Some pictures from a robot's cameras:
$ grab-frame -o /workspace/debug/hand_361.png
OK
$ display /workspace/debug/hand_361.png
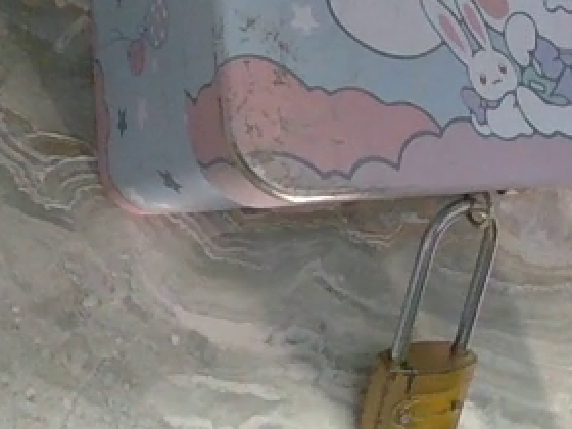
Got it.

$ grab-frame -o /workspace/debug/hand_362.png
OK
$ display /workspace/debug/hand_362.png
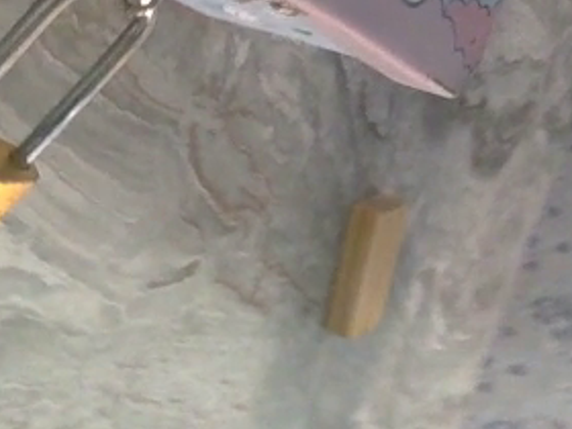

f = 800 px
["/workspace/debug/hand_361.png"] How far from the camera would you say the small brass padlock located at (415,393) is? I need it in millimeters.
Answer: 224
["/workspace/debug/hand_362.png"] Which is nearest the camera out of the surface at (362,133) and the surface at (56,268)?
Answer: surface at (56,268)
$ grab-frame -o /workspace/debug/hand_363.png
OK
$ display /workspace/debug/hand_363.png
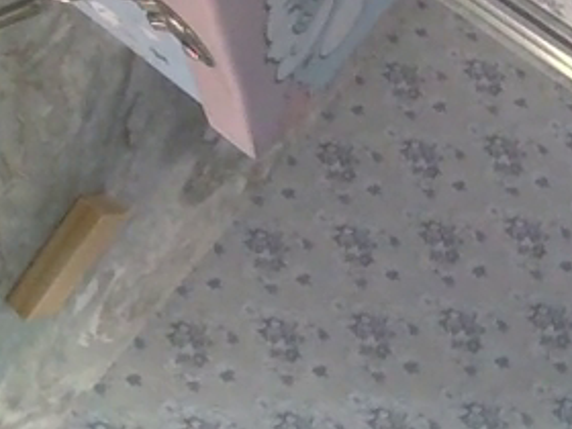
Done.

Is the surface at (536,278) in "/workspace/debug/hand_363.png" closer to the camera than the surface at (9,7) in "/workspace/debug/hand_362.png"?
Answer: No
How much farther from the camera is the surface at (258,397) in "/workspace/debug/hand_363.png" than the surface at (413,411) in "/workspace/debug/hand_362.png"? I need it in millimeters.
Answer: 223
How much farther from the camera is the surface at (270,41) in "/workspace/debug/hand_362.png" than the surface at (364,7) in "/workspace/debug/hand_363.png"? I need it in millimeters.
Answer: 55
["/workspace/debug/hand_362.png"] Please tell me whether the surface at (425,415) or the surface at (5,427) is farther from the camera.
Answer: surface at (425,415)
